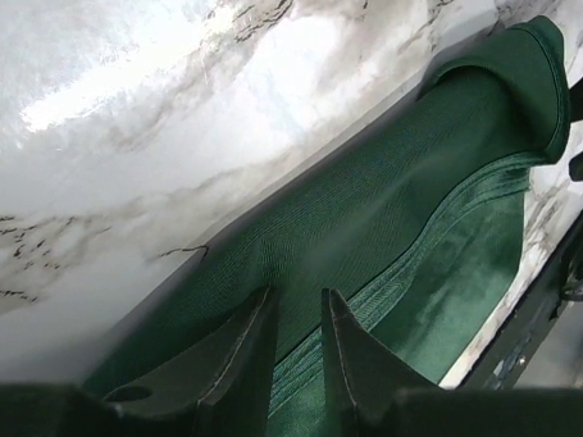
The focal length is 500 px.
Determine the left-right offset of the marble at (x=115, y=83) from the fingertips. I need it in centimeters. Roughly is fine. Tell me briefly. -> About 3 centimetres to the left, I think.
